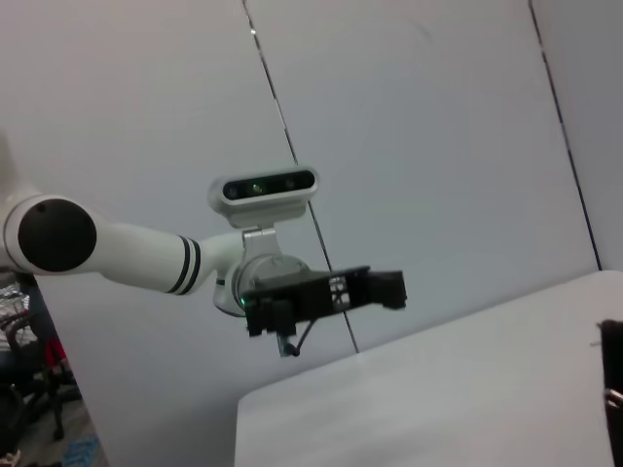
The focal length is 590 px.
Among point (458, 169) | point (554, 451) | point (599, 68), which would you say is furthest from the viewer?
point (458, 169)

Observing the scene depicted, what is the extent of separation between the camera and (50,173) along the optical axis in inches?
32.45

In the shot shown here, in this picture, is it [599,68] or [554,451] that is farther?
[599,68]

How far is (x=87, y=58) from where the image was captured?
80.9cm

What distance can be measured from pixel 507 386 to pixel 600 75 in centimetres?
42.4

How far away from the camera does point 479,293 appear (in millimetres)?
926

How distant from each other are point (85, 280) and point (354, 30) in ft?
1.734

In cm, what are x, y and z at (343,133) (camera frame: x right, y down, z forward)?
(3.7, -14.9, 86.4)

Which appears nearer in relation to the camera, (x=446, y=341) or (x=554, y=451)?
(x=554, y=451)

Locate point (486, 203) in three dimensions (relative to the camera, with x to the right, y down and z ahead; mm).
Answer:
(257, -48, 904)

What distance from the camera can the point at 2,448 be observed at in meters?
2.732

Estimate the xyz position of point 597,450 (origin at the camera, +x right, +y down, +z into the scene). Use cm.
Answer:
(24.8, 19.2, 52.8)

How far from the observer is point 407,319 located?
3.018 feet

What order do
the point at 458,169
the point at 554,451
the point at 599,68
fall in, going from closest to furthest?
the point at 554,451, the point at 599,68, the point at 458,169

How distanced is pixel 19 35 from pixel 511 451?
2.573 ft

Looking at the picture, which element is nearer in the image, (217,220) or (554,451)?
(554,451)

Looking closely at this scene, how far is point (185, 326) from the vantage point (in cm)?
88.0

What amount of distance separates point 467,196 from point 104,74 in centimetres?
55.1

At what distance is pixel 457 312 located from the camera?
3.042ft

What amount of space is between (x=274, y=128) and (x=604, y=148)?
45.8 centimetres

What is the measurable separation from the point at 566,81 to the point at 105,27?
2.119 ft

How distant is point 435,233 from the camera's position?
0.903 m

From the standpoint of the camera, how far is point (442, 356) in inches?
31.87
